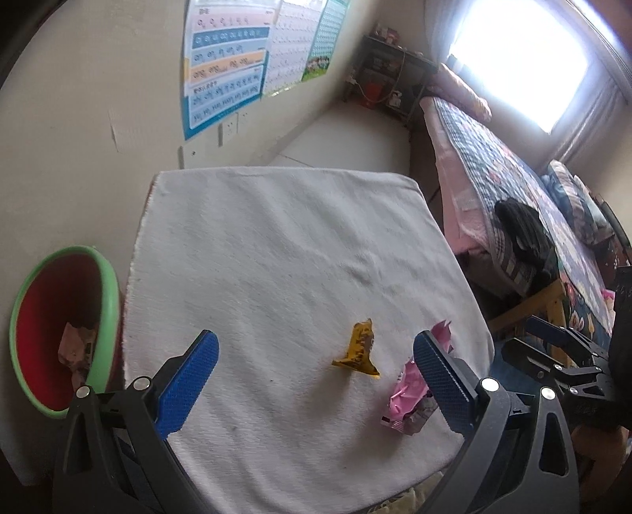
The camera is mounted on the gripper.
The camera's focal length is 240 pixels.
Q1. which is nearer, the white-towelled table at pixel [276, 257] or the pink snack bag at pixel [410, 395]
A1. the pink snack bag

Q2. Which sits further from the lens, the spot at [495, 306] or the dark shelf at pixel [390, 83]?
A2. the dark shelf at pixel [390, 83]

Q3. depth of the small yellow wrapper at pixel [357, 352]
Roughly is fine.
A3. 248 mm

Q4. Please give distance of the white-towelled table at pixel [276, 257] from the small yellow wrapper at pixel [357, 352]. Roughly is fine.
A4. 161 mm

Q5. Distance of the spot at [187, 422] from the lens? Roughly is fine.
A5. 187 mm

